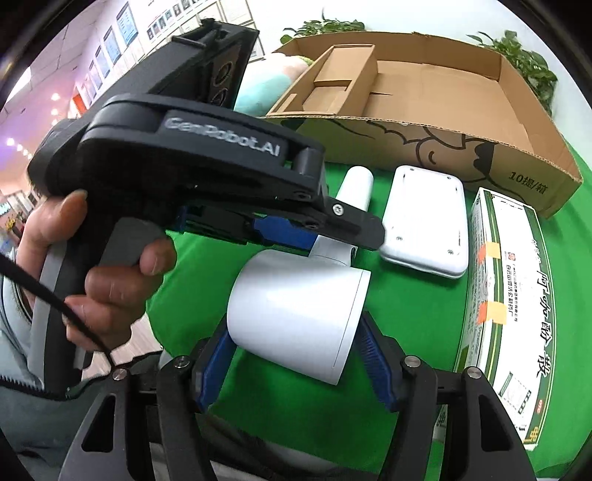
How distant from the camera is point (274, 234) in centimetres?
15.4

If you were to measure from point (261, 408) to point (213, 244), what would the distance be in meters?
0.159

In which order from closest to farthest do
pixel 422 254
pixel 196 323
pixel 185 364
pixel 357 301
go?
pixel 185 364 < pixel 357 301 < pixel 422 254 < pixel 196 323

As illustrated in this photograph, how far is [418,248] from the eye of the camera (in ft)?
0.401

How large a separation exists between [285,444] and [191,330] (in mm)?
118

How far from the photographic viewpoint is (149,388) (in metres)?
0.062

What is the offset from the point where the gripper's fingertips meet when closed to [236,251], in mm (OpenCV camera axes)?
(-57, -42, 75)

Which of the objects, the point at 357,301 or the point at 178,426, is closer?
the point at 178,426

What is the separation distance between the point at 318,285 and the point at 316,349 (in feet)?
0.094

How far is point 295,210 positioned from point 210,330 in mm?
134

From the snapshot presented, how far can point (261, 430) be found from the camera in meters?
0.115

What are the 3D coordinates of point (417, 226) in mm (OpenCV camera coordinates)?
(77, -19, 129)

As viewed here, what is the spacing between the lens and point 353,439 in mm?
101

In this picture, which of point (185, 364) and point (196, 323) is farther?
point (196, 323)

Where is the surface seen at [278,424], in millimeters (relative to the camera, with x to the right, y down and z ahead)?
(-12, 107, 116)

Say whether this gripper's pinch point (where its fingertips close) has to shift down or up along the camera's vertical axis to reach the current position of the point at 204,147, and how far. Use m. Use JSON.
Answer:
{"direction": "up", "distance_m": 0.065}

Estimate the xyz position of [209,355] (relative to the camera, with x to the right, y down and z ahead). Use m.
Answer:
(-0.037, 0.042, 0.084)

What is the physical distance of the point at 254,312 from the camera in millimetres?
103

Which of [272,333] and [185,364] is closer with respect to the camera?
[185,364]

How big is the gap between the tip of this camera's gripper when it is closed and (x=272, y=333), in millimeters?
32

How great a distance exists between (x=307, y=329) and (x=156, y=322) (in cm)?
17.1

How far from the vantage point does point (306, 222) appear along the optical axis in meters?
0.092

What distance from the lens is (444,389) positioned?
0.203 ft

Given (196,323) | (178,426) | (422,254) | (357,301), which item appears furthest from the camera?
(196,323)

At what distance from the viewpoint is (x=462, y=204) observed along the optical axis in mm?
123

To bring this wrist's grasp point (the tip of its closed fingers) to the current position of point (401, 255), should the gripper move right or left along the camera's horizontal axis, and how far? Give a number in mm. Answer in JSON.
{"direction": "right", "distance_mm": 60}

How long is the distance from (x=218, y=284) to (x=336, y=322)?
0.426 feet
